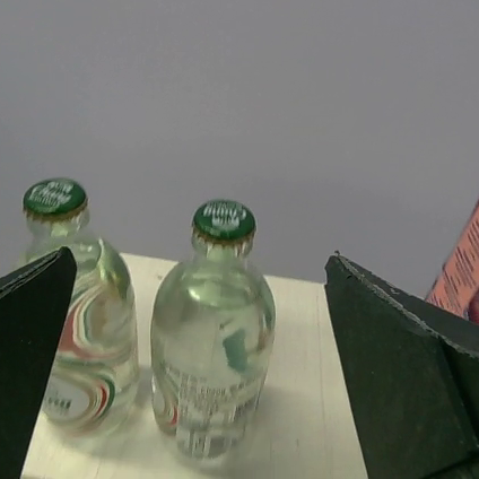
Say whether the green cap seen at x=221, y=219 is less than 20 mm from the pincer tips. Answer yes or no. no
